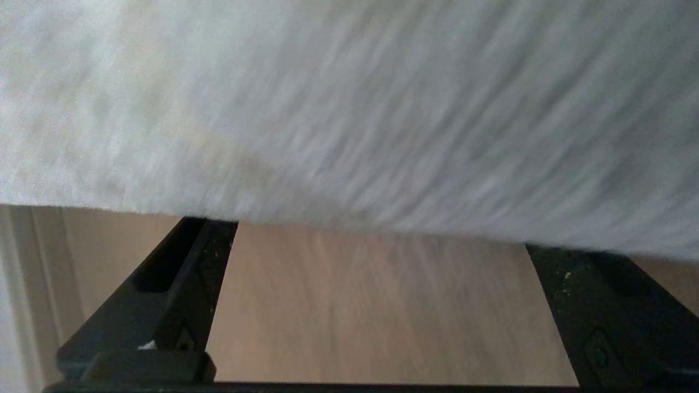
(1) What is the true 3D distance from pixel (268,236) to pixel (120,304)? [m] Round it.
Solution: Roughly 0.14 metres.
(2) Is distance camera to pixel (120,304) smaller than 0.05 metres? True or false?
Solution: false
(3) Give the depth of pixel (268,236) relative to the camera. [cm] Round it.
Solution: 21 centimetres from the camera.
